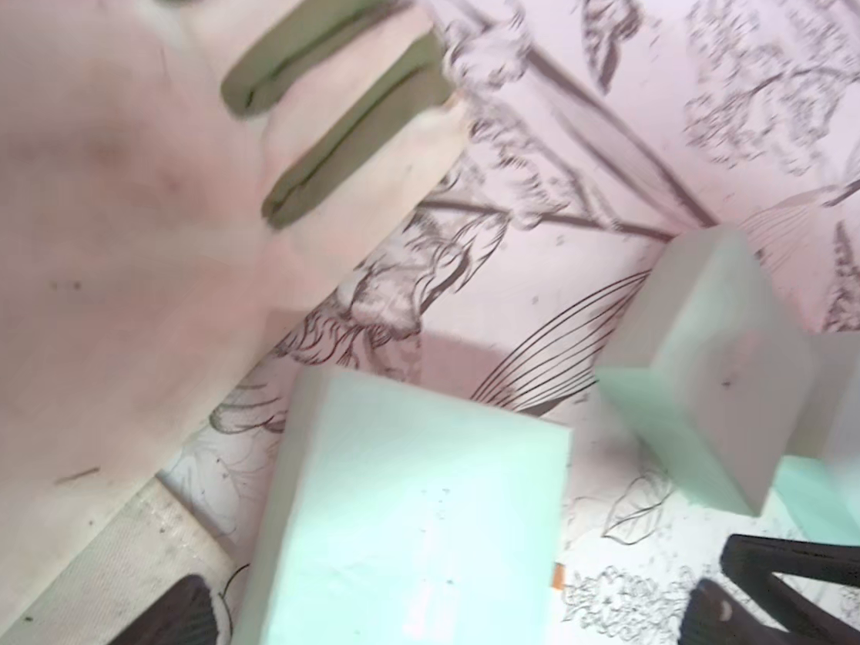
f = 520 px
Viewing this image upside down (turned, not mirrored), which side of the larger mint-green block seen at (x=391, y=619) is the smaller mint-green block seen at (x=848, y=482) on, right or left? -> left
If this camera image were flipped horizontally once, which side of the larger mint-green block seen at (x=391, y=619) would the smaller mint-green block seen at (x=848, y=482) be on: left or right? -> left
